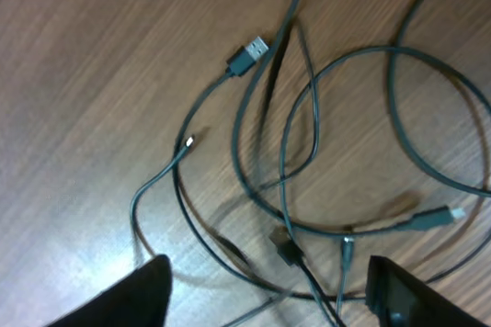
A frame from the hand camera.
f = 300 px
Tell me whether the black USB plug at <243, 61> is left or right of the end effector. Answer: Left
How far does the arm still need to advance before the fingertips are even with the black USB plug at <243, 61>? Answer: 152mm
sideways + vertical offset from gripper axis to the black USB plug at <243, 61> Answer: 23mm left and 47mm up
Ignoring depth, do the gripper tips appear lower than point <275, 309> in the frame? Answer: No
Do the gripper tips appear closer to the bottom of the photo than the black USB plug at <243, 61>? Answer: Yes
